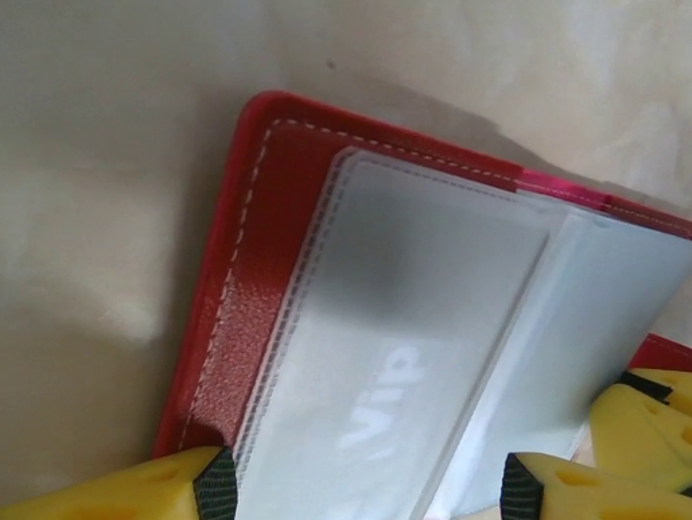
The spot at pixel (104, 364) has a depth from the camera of 8.0 centimetres.
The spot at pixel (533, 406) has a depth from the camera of 14.1 centimetres.
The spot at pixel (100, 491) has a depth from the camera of 7.3 centimetres.
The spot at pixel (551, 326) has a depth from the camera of 12.8 centimetres.
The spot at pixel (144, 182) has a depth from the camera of 7.3 centimetres.
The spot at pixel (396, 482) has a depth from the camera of 12.0 centimetres.
